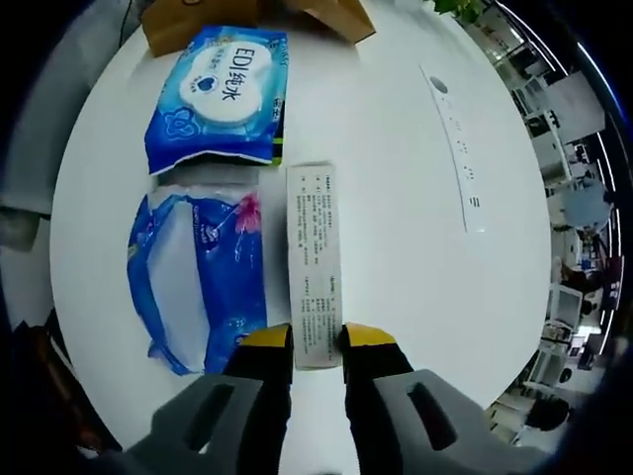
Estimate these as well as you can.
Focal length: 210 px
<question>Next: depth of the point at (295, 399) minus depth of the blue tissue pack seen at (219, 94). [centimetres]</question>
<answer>3.4 centimetres</answer>
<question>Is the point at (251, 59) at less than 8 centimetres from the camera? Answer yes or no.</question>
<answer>no</answer>
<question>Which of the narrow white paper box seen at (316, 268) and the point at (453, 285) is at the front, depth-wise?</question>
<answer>the narrow white paper box seen at (316, 268)</answer>
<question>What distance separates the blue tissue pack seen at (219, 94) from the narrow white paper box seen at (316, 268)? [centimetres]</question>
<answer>14.7 centimetres</answer>
